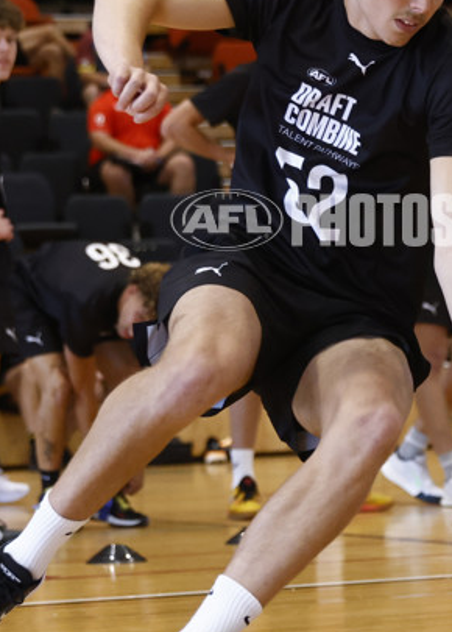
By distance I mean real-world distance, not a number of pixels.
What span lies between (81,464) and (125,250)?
3.46 meters

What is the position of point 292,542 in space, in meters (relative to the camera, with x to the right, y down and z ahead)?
(0.11, 0.36, 2.77)

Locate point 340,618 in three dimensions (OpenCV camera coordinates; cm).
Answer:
(26, 69, 395)

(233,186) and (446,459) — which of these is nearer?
(233,186)

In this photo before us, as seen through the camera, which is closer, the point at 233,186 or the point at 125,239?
the point at 233,186

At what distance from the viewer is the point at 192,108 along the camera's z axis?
524 cm

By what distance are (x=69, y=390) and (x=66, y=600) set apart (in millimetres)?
1967

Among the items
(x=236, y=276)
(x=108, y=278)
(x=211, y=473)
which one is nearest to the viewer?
(x=236, y=276)

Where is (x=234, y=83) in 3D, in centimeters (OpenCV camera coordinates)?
(3, -72, 526)

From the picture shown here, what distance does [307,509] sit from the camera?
2767 millimetres

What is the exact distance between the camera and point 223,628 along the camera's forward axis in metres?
2.77

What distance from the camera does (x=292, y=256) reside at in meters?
3.11

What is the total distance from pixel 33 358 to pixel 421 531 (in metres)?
1.58

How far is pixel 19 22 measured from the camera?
18.6 feet

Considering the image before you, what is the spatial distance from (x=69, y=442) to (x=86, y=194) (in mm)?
1904

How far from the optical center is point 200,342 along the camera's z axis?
9.23 ft

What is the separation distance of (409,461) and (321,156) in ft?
12.4

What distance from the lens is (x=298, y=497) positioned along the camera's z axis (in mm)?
2778

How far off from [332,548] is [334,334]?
251 centimetres

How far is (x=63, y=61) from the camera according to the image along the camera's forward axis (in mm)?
11645

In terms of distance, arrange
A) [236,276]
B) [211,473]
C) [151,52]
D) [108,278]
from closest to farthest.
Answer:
1. [236,276]
2. [108,278]
3. [211,473]
4. [151,52]

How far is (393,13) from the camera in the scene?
297cm
